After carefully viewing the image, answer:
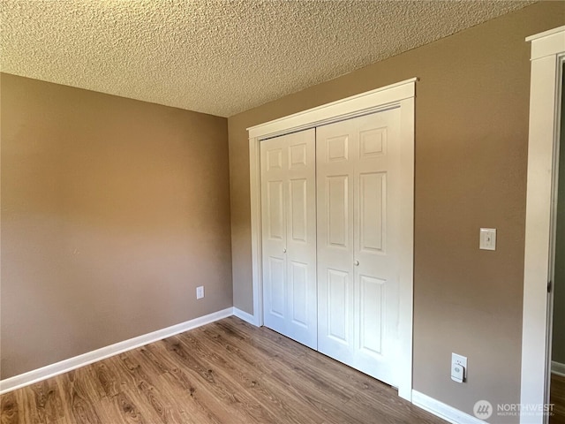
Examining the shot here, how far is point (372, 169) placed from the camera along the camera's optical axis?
2.03 meters

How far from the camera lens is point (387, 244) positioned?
1.98m

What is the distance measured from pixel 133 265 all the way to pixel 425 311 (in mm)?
2481

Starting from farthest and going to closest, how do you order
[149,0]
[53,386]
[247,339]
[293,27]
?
[247,339], [53,386], [293,27], [149,0]

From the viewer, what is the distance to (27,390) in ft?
6.75

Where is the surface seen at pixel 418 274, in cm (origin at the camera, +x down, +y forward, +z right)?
(41, 181, 89)

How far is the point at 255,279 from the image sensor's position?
9.96 feet

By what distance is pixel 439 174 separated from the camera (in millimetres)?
1701

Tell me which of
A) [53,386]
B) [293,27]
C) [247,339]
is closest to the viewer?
[293,27]

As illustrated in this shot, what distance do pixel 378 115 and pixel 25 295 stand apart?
2.96m

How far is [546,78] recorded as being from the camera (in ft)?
4.37

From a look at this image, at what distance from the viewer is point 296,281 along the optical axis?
105 inches

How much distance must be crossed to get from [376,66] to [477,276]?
151cm

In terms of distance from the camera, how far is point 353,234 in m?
2.18

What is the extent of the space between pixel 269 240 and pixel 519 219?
2.02 meters

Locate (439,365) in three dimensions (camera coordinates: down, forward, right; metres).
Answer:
(0.96, 1.75, 0.99)

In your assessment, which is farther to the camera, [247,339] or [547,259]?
[247,339]

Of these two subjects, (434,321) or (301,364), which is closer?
(434,321)

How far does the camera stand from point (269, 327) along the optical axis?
299 centimetres

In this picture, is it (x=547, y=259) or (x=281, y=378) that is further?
(x=281, y=378)

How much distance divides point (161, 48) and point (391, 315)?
2.34 metres

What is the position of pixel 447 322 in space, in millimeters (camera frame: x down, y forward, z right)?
(680, 1701, 1010)

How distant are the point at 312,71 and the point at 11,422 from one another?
3.10 m
